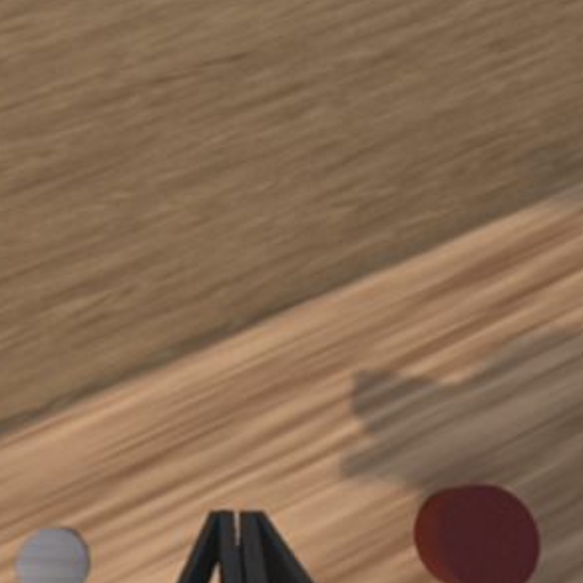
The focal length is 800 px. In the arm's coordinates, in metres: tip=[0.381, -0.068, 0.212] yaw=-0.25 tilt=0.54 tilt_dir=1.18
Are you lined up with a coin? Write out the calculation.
Coin: at (52, 566)
Where the gripper would land: (185, 530)
Error right in the image ≈ -0.043 m
Error up in the image ≈ -0.011 m
Image right, in the arm's axes = (cos(yaw), sin(yaw)) = (cos(-0.25), sin(-0.25)) = (0.969, -0.247)
Image up, in the arm's axes = (-sin(yaw), cos(yaw)) = (0.247, 0.969)
Move = error right · image right + error up · image up = -0.043 · (0.969, -0.247) + (-0.011) · (0.247, 0.969) = (-0.044, 0.000) m
Goal = tip + move = (0.381, -0.068) + (-0.044, 0.000) = (0.337, -0.068) m
Distance to move = √((-0.044)² + 0.000²) = 0.044 m
Lined up (within 0.02 m)? 0.044 ≥ 0.02, so no
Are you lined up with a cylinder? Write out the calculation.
Cylinder: at (478, 538)
Where the gripper would land: (185, 530)
Error right in the image ≈ 0.089 m
Error up in the image ≈ -0.001 m
Image right, in the arm's axes = (cos(yaw), sin(yaw)) = (cos(-0.25), sin(-0.25)) = (0.969, -0.247)
Image up, in the arm's axes = (-sin(yaw), cos(yaw)) = (0.247, 0.969)
Move = error right · image right + error up · image up = 0.089 · (0.969, -0.247) + (-0.001) · (0.247, 0.969) = (0.086, -0.023) m
Goal = tip + move = (0.381, -0.068) + (0.086, -0.023) = (0.467, -0.091) m
Distance to move = √(0.086² + (-0.023)²) = 0.089 m
Lined up (within 0.02 m)? 0.089 ≥ 0.02, so no
